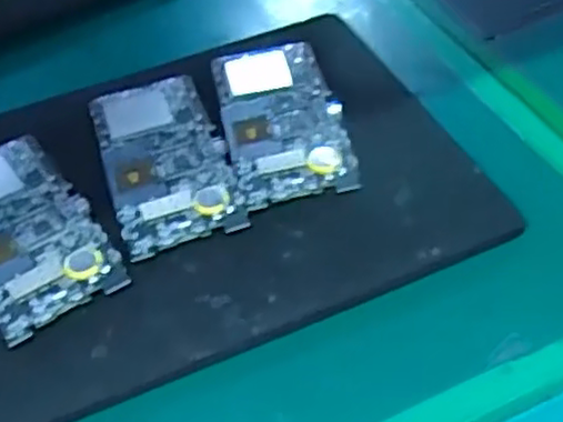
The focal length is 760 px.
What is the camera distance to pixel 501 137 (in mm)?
476

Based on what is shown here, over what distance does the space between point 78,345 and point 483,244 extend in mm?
227

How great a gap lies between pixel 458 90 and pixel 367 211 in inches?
5.25

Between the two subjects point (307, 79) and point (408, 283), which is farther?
point (307, 79)

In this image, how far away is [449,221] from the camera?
43.4 centimetres

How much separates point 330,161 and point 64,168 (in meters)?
0.17

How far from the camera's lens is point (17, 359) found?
1.284ft

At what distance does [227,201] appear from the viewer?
44.6 cm

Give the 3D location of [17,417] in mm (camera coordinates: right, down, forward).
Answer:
(-130, 101, 375)

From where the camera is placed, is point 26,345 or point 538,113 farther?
point 538,113

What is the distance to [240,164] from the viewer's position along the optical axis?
467 millimetres

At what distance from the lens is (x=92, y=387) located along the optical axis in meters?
0.39

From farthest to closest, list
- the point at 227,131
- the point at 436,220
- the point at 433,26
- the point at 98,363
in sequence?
the point at 433,26 → the point at 227,131 → the point at 436,220 → the point at 98,363

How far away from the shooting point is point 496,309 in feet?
1.31

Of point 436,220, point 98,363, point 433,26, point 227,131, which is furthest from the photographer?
point 433,26

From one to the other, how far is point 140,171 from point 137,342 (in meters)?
0.12

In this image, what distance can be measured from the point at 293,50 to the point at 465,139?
0.482 feet

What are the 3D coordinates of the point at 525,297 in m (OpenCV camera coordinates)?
(0.131, 0.046, 0.403)

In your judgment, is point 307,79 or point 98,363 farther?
point 307,79

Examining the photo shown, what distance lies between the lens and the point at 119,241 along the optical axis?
433 mm

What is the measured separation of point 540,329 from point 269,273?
0.15 metres

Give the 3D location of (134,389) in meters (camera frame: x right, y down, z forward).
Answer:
(-0.074, 0.090, 0.382)

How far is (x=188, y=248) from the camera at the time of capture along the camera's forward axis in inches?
16.94
